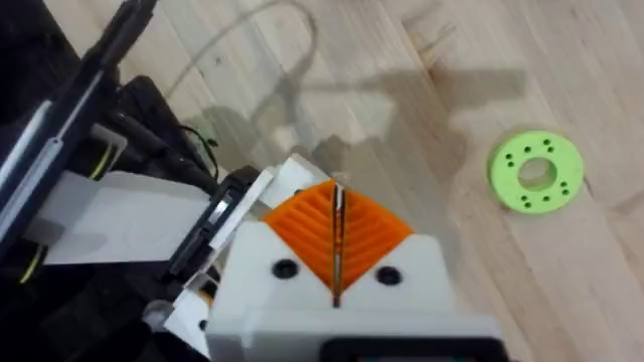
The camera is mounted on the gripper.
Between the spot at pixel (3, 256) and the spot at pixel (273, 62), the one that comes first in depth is the spot at pixel (3, 256).
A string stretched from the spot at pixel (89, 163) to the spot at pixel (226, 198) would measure 4.1 in.
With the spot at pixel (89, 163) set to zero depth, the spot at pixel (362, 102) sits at 10.0 in.
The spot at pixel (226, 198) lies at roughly 10.3 in from the camera.
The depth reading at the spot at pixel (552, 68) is 14.8 in.
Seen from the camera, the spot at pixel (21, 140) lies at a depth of 5.8 in.
